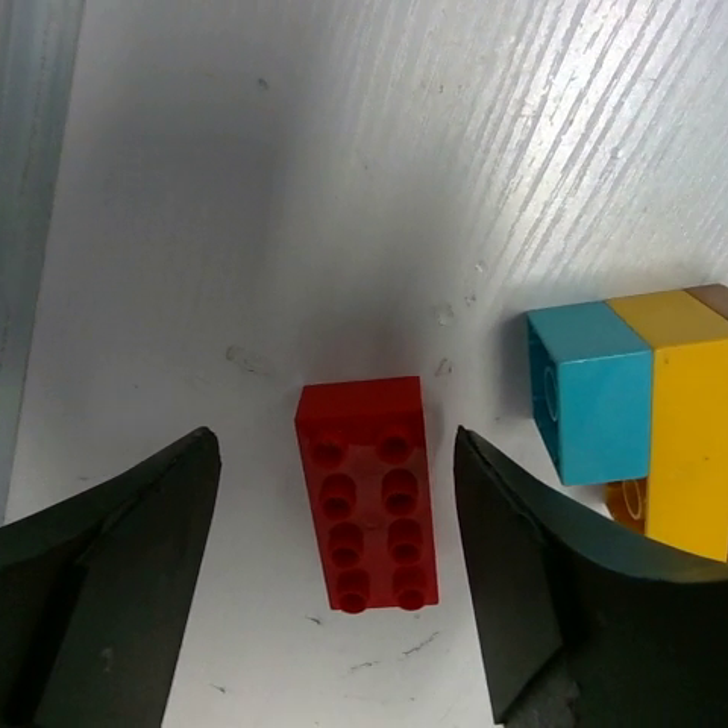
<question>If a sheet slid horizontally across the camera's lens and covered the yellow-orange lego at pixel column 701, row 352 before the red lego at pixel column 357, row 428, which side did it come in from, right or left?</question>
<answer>Right</answer>
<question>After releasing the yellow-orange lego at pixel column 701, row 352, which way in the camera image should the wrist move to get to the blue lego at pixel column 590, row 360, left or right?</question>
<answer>Left</answer>
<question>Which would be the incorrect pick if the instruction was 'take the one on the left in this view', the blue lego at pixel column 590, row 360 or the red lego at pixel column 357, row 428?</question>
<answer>The blue lego</answer>
